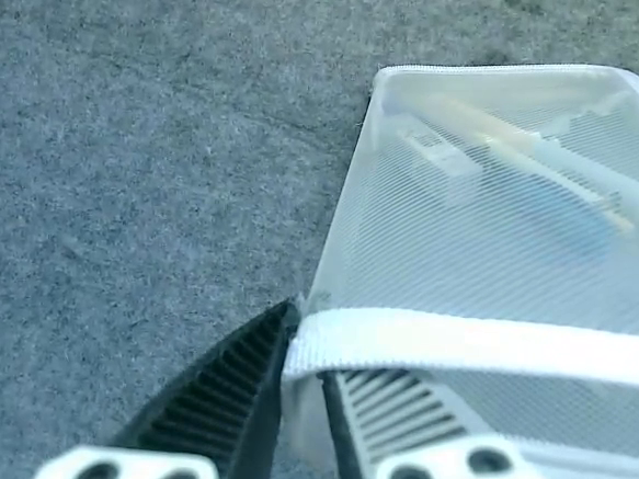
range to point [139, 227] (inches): 11
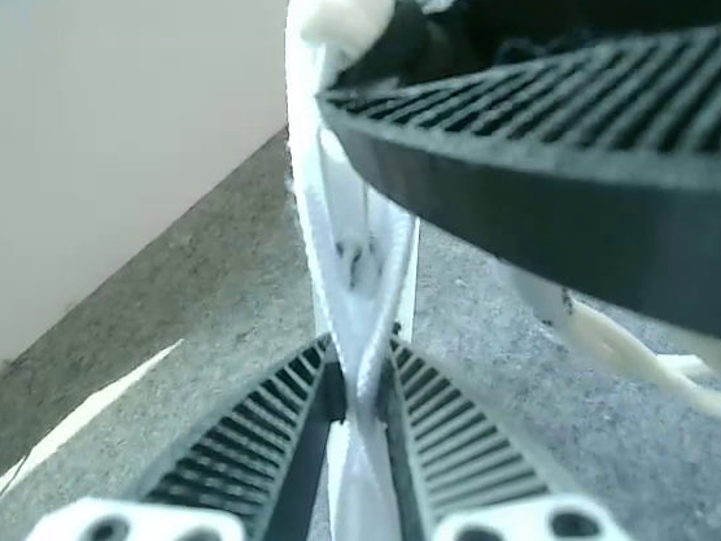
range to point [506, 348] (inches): 11
